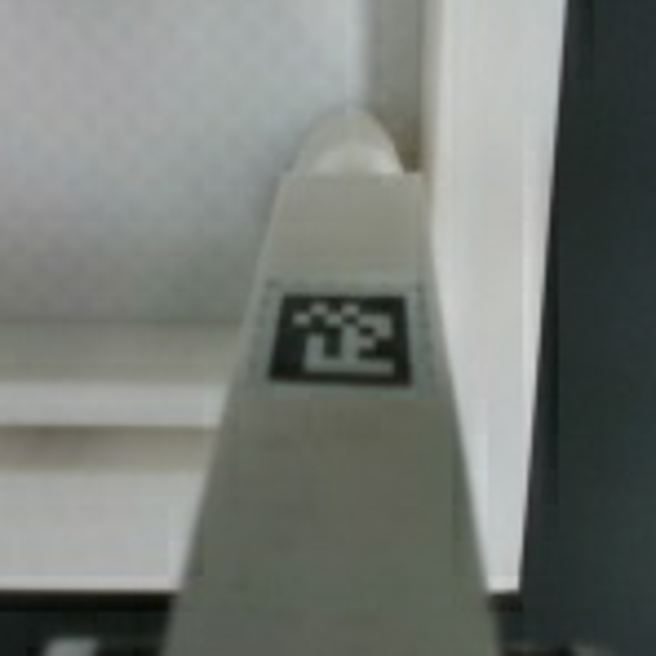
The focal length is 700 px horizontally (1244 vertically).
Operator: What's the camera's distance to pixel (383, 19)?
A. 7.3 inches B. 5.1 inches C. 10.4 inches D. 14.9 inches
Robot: A. 7.3 inches
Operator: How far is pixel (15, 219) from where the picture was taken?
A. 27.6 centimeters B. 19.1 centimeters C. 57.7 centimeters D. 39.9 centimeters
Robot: B. 19.1 centimeters
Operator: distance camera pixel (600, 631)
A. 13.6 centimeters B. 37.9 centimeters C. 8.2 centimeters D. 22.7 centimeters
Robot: D. 22.7 centimeters
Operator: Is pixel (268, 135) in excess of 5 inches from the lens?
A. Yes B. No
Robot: A. Yes
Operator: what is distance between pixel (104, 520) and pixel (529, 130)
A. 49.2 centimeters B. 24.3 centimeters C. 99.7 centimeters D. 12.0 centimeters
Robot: D. 12.0 centimeters
